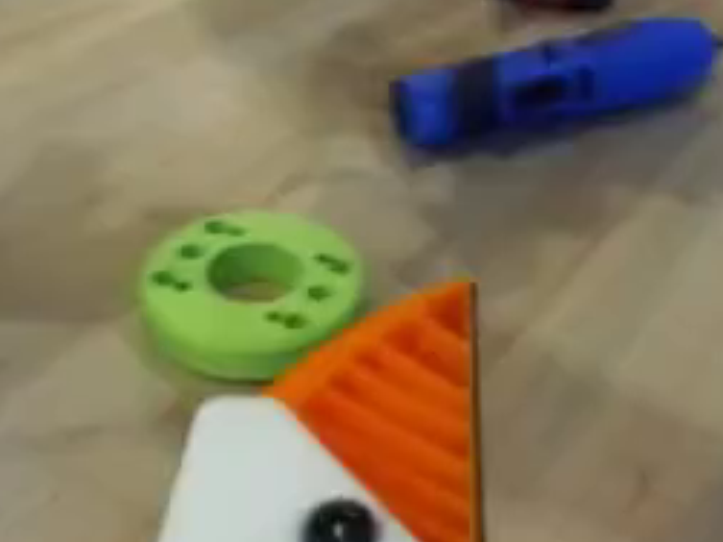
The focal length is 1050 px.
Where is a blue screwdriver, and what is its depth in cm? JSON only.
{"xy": [534, 87], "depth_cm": 53.8}
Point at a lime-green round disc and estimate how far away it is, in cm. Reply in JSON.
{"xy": [254, 275], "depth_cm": 43.9}
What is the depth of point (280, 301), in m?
0.40
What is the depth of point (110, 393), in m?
0.39
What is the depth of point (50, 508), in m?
0.34
